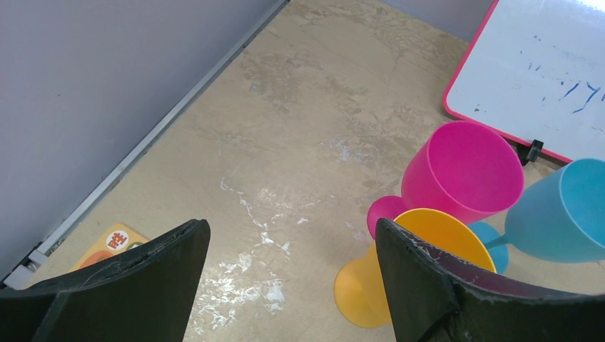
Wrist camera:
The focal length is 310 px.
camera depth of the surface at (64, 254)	32.6 centimetres
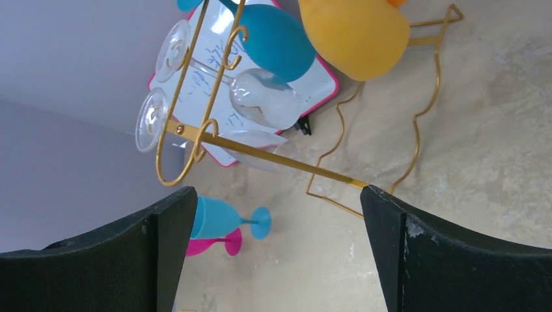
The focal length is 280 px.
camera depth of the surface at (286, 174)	63.1 centimetres
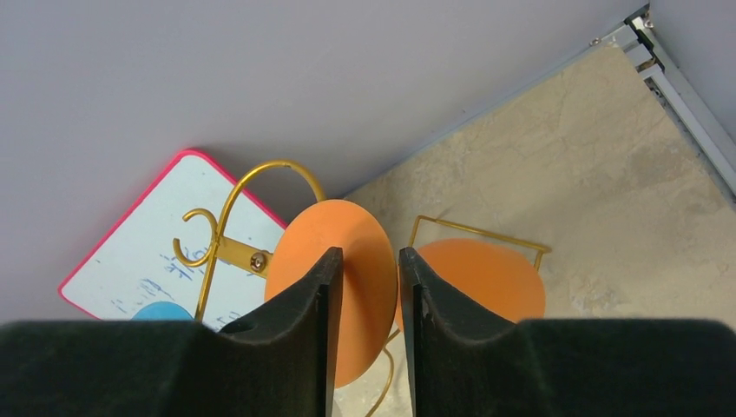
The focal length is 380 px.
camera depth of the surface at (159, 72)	30.3 centimetres
